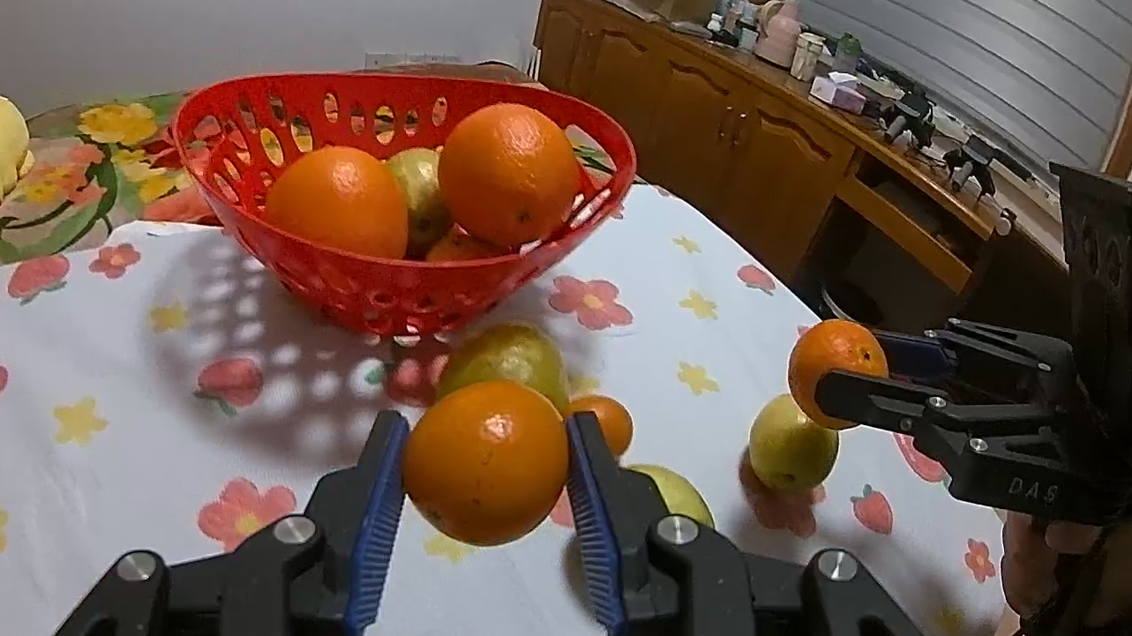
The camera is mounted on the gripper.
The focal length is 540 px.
If I put my fingers on the left side of the big orange at (488, 454), from the camera's view, are they between the big orange at (488, 454) and the yellow fruit at (792, 450)?
Answer: no
Is the yellow fruit at (792, 450) closer to the image's left edge than to its right edge?
Answer: no
Is the left half of the image free of the part of the white flowered cloth at (42, 418)?
Answer: no
